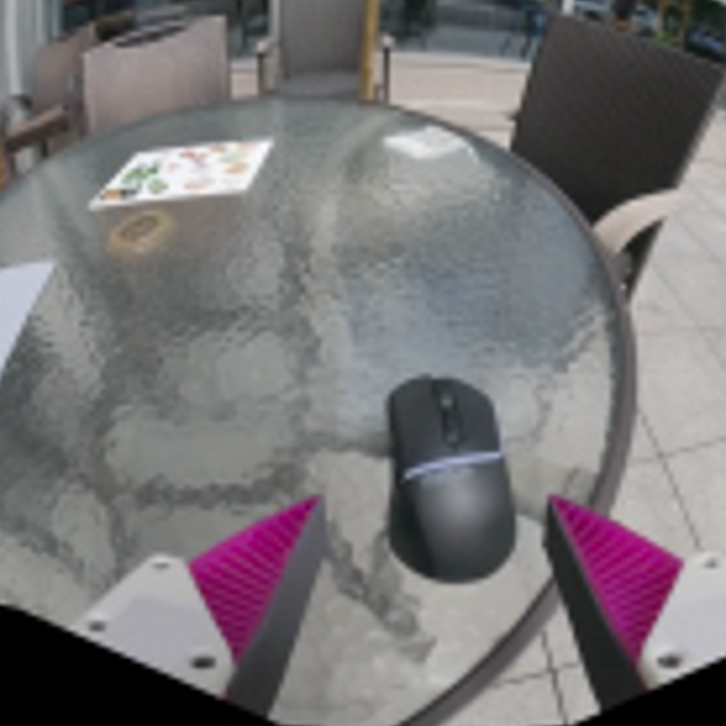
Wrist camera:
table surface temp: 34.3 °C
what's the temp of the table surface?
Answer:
34.3 °C
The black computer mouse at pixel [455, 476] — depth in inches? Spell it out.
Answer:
eight inches
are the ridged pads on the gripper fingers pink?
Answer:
Yes, the ridged pads are pink.
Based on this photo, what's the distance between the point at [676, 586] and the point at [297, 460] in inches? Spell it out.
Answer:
eight inches
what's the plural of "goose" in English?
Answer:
geese
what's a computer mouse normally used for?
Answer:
It's used to move the pointer and click on things on a computer screen.
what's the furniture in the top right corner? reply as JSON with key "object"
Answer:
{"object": "chair"}
